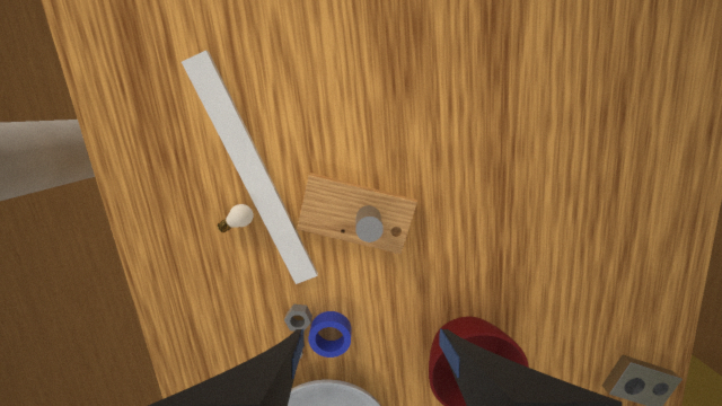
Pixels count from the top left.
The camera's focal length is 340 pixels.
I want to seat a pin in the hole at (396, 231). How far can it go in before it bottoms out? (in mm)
6

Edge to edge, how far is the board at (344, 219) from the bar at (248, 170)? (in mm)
4

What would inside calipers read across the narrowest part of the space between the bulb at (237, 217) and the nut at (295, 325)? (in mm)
106

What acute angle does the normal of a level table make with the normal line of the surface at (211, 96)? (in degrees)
0

